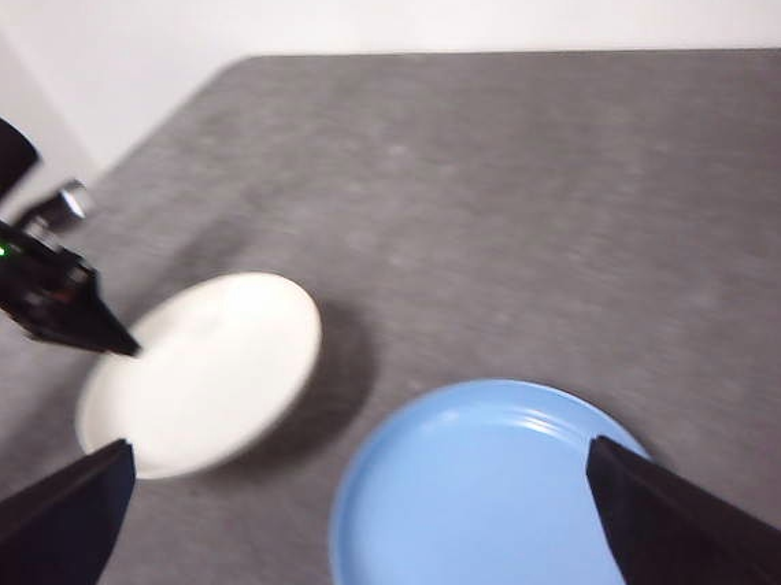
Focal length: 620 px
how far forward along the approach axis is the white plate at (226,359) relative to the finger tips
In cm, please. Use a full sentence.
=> Only counting the approach direction, the white plate at (226,359) is forward of the fingertip plane by 37.0 cm.
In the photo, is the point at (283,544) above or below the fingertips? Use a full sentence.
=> In the photo, the point at (283,544) is below the fingertips.
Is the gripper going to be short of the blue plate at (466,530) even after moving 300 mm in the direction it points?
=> No.
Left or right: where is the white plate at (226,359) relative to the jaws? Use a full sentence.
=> Compared with the jaws, the white plate at (226,359) is off to the left.
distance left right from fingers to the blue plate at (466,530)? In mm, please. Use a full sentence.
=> Compared with the fingertips, the blue plate at (466,530) sits off to the side by 67 mm right.
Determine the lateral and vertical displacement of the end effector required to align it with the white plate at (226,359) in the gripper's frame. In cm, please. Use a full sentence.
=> The alignment correction needed for the white plate at (226,359) in the gripper's frame is 11.4 cm left and 15.8 cm down.
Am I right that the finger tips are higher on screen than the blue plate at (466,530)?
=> Yes.
